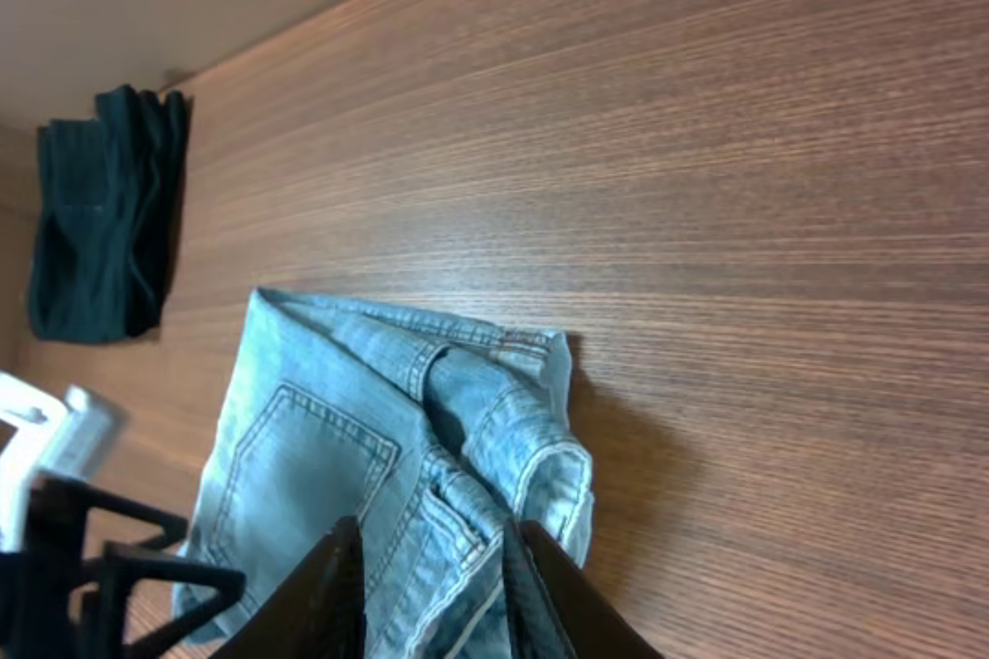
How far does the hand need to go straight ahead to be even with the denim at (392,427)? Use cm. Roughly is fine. 17
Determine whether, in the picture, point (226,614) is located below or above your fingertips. Below
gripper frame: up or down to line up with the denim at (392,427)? down
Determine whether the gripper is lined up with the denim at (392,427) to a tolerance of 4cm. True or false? False
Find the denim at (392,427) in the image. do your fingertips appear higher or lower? Lower
